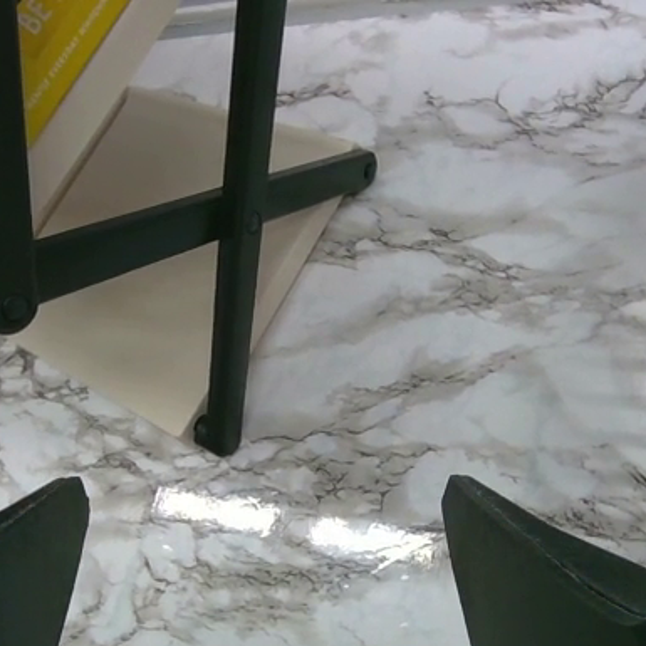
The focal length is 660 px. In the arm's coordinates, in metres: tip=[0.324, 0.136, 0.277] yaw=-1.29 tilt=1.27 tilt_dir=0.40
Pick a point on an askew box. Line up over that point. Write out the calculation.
Askew box: at (61, 32)
Where the gripper would land: (436, 599)
Error right in the picture ~ -0.089 m
Error up in the picture ~ 0.196 m
Picture right, in the arm's axes = (cos(yaw), sin(yaw)) = (cos(-1.29), sin(-1.29)) = (0.277, -0.961)
Picture up, in the arm's axes = (-sin(yaw), cos(yaw)) = (0.961, 0.277)
Move = error right * picture right + error up * picture up = -0.089 * (0.277, -0.961) + 0.196 * (0.961, 0.277) = (0.164, 0.140) m
New position = tip + move = (0.324, 0.136) + (0.164, 0.140) = (0.488, 0.276) m
Length of the move = sqrt(0.164**2 + 0.140**2) = 0.216 m
Lined up before the move (within 0.02 m)? 0.216 >= 0.02, so no
